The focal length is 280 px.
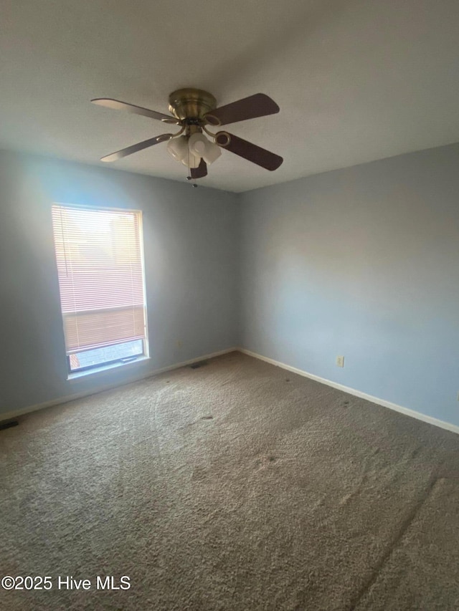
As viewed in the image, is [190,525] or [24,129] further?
[24,129]

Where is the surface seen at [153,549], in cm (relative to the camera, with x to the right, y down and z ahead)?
(-39, 126, 146)

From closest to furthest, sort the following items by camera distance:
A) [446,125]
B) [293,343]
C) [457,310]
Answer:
[446,125] → [457,310] → [293,343]

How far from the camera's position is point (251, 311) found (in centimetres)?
421

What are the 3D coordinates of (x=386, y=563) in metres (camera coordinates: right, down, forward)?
(0.78, 1.27, 1.40)

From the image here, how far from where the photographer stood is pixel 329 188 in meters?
3.04

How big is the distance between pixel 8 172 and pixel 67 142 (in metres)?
0.68

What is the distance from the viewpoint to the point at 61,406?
2.85 metres

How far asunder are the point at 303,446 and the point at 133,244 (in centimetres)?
270

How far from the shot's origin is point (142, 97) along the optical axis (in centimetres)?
159

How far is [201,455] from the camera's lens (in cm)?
215

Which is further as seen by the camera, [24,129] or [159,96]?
[24,129]

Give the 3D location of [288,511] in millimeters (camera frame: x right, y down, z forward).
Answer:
(351, 1225, 1683)

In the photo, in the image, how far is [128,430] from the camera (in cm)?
246

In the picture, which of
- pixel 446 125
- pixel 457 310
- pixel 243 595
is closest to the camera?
pixel 243 595

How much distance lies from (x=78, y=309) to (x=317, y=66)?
9.22 feet

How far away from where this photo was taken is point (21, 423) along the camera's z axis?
8.36 feet

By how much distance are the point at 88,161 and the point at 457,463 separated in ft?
13.0

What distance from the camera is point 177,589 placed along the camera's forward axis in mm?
1292

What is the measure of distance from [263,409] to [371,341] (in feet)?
4.26

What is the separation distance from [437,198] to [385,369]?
160cm

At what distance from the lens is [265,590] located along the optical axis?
1.29 metres

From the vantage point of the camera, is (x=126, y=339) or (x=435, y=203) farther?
(x=126, y=339)
